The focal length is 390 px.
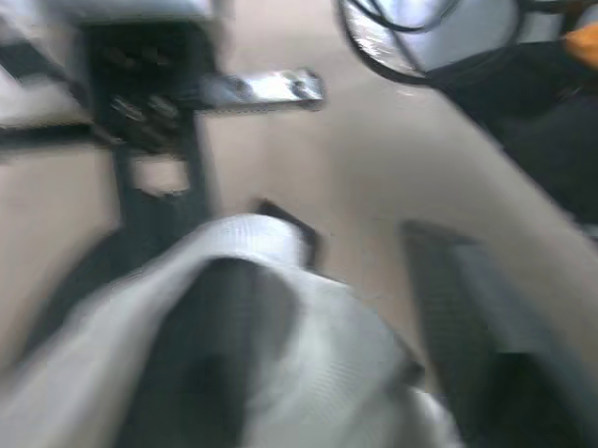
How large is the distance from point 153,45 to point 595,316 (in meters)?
0.196

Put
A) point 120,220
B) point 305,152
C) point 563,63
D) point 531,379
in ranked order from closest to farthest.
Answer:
point 531,379 → point 120,220 → point 305,152 → point 563,63

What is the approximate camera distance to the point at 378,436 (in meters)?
0.070

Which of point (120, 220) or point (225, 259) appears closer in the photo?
point (225, 259)

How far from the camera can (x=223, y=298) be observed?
6.5cm

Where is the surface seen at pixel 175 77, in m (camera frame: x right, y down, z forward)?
(-0.038, -0.045, 0.118)

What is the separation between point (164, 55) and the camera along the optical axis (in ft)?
0.368

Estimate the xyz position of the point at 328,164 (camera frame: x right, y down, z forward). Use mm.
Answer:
(19, -36, 237)

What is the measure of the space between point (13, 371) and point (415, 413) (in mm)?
173

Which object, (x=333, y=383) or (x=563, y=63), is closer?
(x=333, y=383)

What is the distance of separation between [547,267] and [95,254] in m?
0.192

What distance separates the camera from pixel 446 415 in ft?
0.250

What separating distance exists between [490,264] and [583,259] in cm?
14.4

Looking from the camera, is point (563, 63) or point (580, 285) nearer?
point (580, 285)

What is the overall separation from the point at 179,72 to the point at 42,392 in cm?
9.3

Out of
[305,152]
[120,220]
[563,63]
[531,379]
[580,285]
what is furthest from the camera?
[563,63]

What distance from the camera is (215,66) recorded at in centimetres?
13.0

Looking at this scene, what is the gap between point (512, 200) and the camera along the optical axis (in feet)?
0.682

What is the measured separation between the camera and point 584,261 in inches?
7.08

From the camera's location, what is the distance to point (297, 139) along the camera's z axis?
255mm

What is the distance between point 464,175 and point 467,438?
0.186m

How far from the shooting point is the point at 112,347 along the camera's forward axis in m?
0.062

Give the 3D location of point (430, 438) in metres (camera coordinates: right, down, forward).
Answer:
(0.027, 0.044, 0.079)
